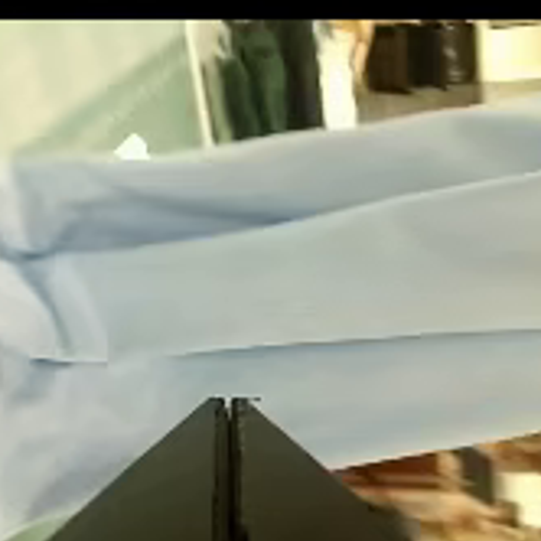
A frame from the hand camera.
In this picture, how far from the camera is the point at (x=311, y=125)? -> 98.8 cm
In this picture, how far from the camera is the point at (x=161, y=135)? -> 57.1 cm
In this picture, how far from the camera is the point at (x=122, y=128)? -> 50.1 cm
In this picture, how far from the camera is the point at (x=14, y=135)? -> 37.3 cm
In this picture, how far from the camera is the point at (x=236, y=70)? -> 70.5 cm
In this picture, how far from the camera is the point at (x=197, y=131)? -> 65.6 cm
